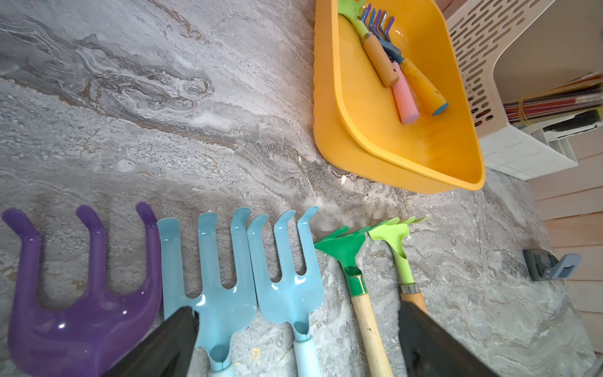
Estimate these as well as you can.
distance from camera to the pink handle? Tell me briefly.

The depth of the pink handle is 33.0 cm.

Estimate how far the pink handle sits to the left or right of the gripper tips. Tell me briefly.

The left/right gap between the gripper fingers and the pink handle measures 17.0 cm right.

